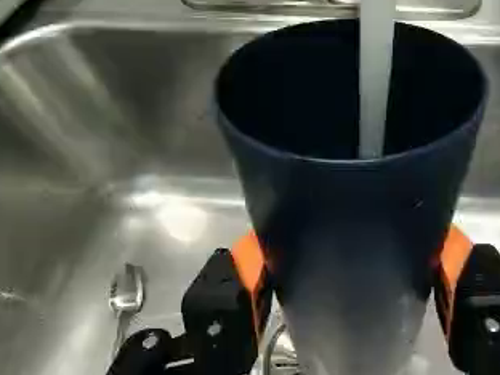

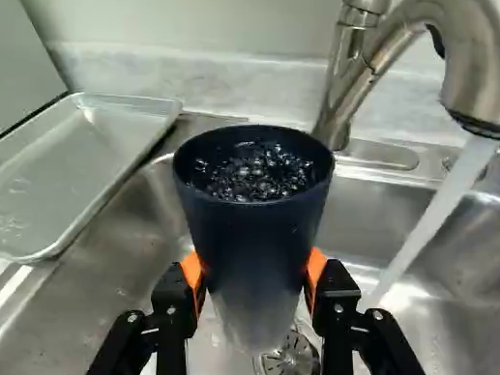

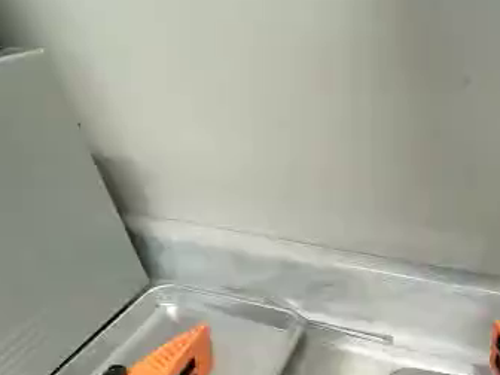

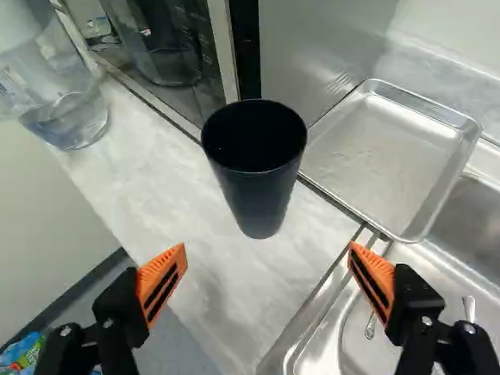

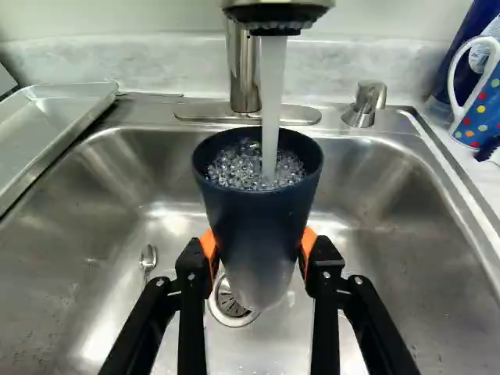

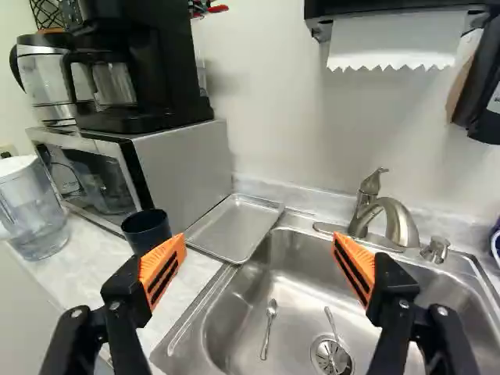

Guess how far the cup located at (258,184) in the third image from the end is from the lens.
Approximately 0.162 m.
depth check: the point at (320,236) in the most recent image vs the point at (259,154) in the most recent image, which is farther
The point at (259,154) in the most recent image sits farther back.
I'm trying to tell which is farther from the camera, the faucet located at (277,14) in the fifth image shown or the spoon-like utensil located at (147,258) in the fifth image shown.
That would be the spoon-like utensil.
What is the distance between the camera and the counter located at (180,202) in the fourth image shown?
Around 0.338 m.
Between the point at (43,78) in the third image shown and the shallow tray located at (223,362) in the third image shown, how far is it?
0.340 m
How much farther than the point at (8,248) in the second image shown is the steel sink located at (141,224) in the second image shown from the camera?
The steel sink located at (141,224) in the second image shown is farther by 0.114 m.
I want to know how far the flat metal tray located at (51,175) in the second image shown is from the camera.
0.327 m.
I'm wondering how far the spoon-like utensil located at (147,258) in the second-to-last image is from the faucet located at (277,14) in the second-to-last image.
It's about 0.432 m.
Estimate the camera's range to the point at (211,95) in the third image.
It's about 0.420 m away.
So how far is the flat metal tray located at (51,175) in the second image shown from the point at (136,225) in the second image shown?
Around 0.136 m, point to point.
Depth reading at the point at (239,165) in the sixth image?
Depth: 0.781 m.
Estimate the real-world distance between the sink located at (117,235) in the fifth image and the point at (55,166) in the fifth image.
~0.165 m
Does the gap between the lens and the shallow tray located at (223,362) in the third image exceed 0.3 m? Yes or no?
Yes.
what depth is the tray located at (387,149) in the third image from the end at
Its depth is about 0.362 m.
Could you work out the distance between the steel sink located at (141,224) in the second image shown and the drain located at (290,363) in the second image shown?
It comes to 0.315 m.
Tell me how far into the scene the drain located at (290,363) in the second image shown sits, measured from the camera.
Approximately 0.330 m.
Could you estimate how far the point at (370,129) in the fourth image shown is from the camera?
I'd estimate 0.395 m.
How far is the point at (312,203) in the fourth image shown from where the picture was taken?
Its depth is about 0.317 m.
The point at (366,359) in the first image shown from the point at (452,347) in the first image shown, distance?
The distance is about 0.033 m.
